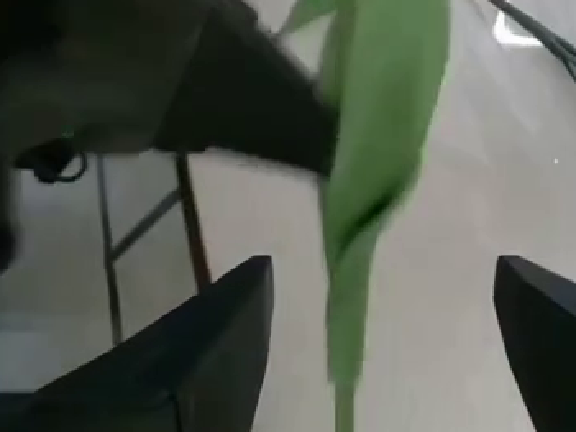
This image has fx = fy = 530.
Input: distance camera the spot at pixel (286,301)
Report lengths in millimetres. Digits only.
Output: 374
Input: Tell me the distance from the viewpoint to the spot at pixel (242,257). Report lengths in millimetres. Digits only.
Output: 419
Input: Distance from camera: which is greater, the spot at pixel (373,416) or the spot at pixel (283,27)?
Output: spot at pixel (283,27)
Input: What's the camera's distance to the spot at pixel (17,61)? Report lengths in millimetres. Digits only.
Output: 94
Input: Distance from camera to the spot at pixel (480,102): does it exceed 500 mm? Return a boolean.
Output: False
